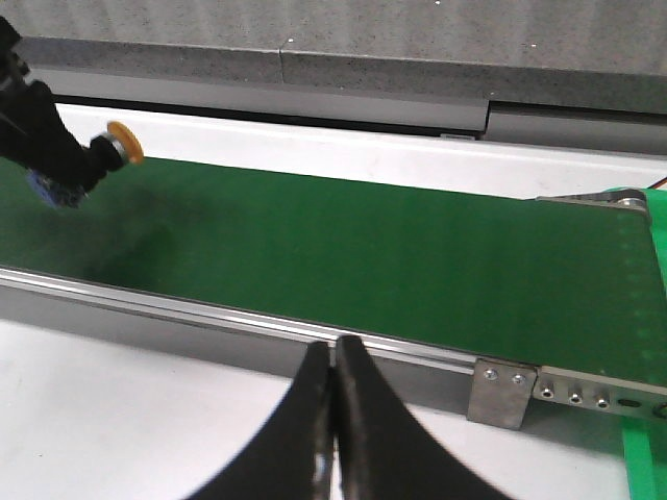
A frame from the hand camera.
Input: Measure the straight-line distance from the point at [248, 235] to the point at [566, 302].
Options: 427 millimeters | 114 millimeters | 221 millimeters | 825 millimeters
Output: 221 millimeters
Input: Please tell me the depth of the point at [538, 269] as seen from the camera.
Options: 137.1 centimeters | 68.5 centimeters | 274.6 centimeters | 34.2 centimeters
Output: 34.2 centimeters
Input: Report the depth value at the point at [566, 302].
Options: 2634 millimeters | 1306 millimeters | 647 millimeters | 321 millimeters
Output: 321 millimeters
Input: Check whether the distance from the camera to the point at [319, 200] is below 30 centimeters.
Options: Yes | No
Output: No
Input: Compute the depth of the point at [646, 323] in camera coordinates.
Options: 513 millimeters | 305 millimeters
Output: 305 millimeters
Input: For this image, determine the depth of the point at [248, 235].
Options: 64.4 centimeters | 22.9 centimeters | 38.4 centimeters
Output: 38.4 centimeters
